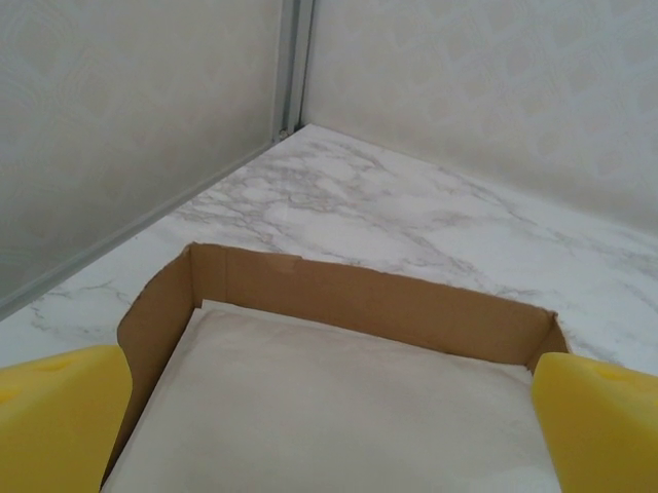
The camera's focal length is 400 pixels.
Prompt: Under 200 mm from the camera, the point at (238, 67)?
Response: no

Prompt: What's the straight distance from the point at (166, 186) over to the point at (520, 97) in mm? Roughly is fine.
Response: The distance is about 383 mm.

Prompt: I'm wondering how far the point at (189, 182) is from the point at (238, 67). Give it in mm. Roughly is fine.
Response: My estimate is 134 mm.

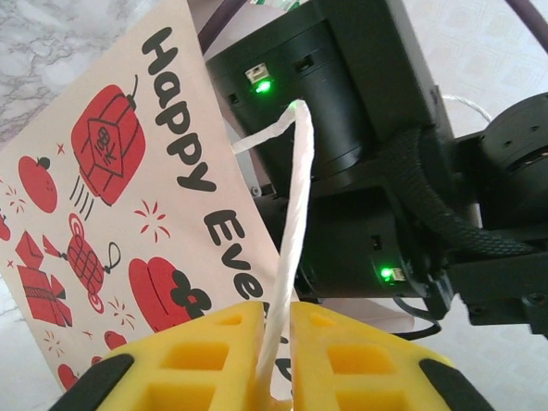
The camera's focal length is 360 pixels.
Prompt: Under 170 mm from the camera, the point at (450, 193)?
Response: yes

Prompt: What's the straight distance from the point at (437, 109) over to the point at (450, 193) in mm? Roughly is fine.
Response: The distance is about 29 mm.

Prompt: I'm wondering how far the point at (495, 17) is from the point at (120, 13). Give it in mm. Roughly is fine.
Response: My estimate is 476 mm.

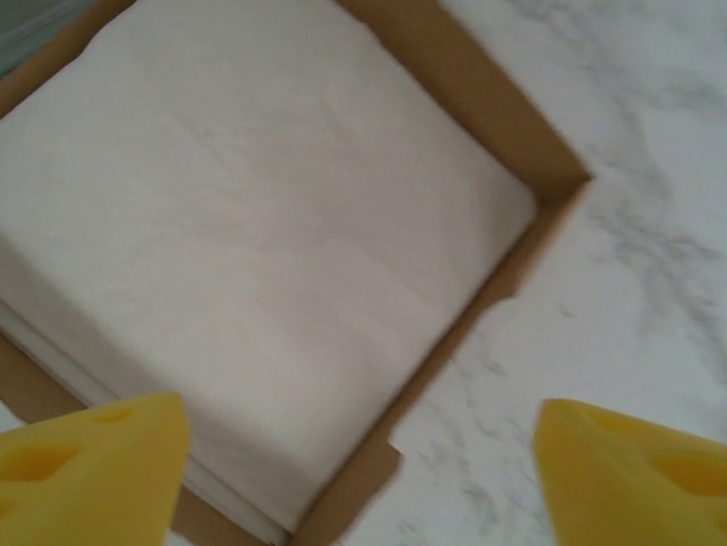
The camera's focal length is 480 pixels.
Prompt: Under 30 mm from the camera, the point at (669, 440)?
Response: no

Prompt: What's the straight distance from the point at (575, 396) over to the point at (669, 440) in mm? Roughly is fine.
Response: The distance is about 202 mm.

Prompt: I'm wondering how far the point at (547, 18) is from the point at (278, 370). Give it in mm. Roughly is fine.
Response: My estimate is 253 mm.

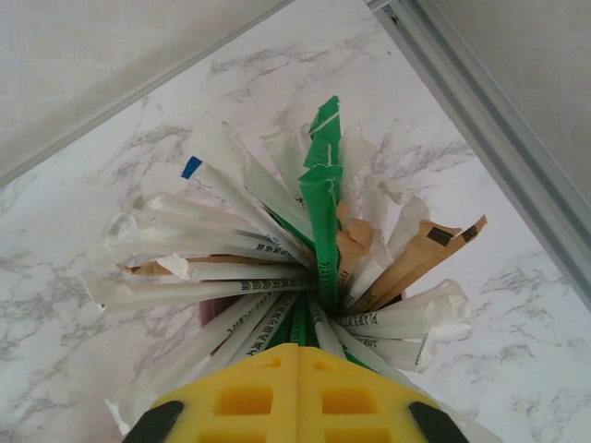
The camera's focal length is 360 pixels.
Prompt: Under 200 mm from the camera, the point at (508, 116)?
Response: no

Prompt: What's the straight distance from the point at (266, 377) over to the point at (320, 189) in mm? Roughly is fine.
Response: The distance is about 59 mm.

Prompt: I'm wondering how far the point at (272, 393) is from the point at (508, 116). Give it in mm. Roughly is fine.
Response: My estimate is 372 mm.

